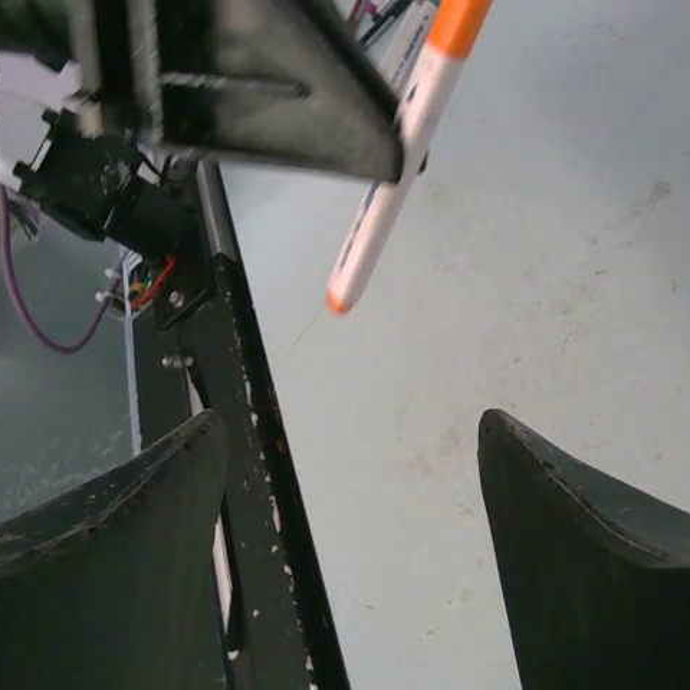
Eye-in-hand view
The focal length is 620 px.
Distance from the fingertips to the orange-capped white plastic pen at (447, 65): 3.8 inches.
